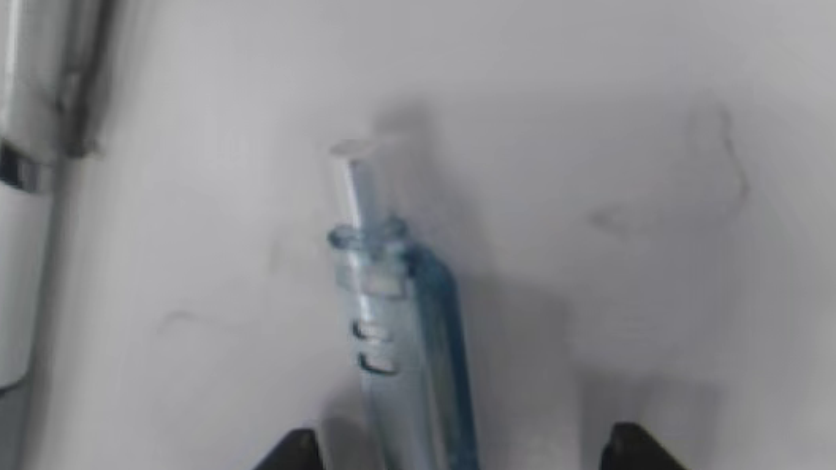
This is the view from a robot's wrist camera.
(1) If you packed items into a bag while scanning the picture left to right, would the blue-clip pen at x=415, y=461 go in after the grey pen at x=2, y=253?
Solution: Yes.
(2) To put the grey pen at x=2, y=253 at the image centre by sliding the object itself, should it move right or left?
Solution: Right.
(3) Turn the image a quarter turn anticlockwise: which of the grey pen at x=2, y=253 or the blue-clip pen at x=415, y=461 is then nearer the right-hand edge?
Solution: The blue-clip pen.
